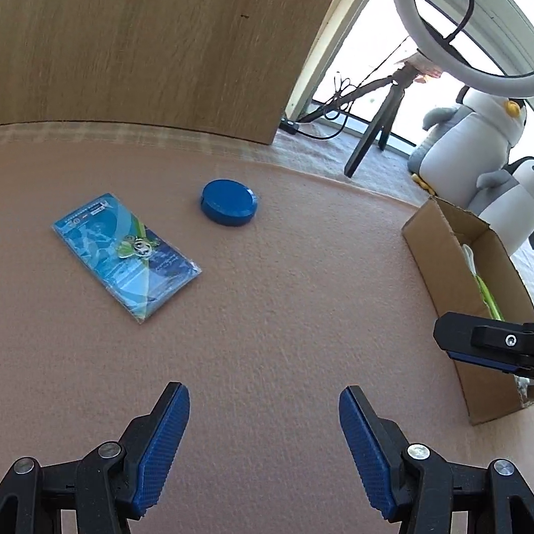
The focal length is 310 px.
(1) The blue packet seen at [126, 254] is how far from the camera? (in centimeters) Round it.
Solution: 20 centimeters.
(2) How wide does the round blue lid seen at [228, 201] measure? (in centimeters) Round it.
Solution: 5 centimeters.
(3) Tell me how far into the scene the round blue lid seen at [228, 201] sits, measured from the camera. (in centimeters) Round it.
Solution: 25 centimeters.
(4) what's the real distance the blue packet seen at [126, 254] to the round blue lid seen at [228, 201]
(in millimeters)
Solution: 100 millimeters.
